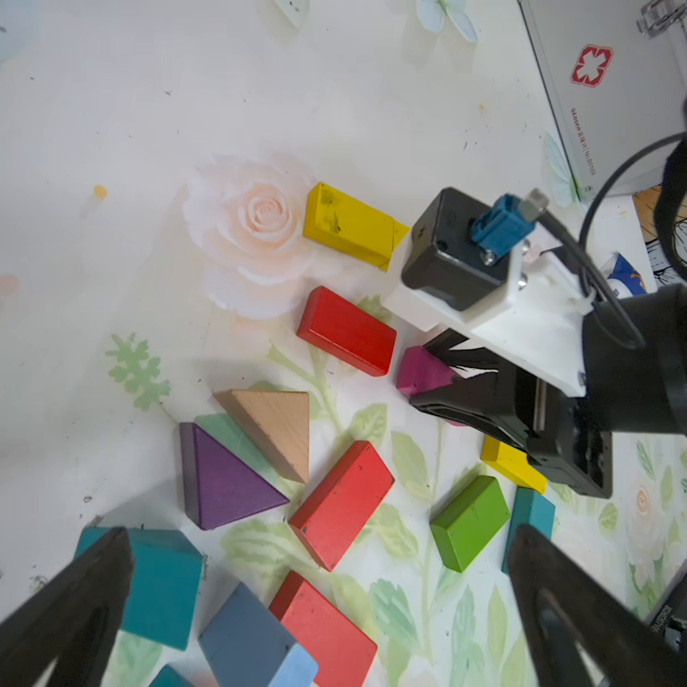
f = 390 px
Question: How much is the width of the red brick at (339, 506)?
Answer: About 3.3 cm.

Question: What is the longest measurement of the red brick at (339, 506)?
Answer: About 6.1 cm.

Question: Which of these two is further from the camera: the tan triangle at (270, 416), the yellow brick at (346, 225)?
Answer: The yellow brick.

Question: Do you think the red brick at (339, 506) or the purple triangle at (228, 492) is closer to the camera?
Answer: The purple triangle.

